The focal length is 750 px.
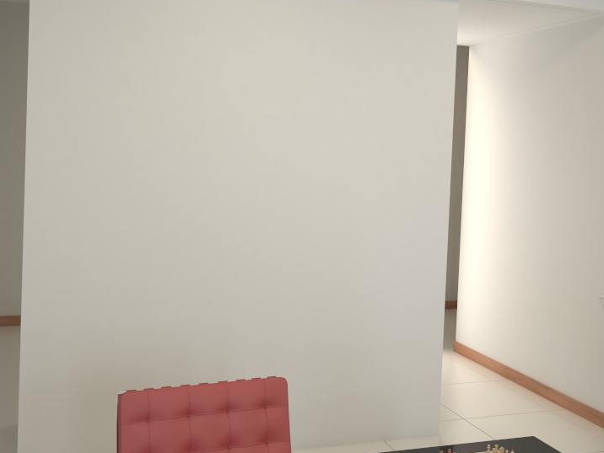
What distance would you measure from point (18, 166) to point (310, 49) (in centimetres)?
391

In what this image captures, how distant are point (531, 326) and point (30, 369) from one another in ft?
12.0

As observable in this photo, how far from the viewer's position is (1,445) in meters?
4.42

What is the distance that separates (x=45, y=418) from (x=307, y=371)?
1465 millimetres

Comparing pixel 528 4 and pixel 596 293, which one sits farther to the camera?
pixel 596 293

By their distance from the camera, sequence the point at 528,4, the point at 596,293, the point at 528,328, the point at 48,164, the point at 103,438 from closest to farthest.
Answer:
1. the point at 48,164
2. the point at 103,438
3. the point at 528,4
4. the point at 596,293
5. the point at 528,328

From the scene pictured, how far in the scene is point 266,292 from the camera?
4342mm

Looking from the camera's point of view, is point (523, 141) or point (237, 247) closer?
point (237, 247)

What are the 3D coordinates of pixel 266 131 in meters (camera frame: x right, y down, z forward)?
(-0.20, -0.54, 4.24)

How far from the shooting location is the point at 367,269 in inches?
179

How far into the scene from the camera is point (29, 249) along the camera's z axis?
3.90m

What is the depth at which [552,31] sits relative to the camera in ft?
18.0

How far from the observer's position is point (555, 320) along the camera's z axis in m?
5.52

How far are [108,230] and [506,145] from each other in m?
3.47

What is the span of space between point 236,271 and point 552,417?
99.6 inches

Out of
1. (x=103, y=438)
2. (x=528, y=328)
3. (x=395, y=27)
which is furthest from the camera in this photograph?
(x=528, y=328)

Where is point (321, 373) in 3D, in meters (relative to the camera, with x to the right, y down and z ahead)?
(0.12, 0.87, 4.51)

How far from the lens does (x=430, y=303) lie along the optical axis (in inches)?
185

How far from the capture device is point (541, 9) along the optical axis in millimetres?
4834

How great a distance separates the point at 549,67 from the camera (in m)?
5.53

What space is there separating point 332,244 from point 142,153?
4.03 feet

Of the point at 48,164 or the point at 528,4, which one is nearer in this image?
the point at 48,164

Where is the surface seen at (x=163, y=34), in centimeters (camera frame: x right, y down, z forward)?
(-75, -104, 399)
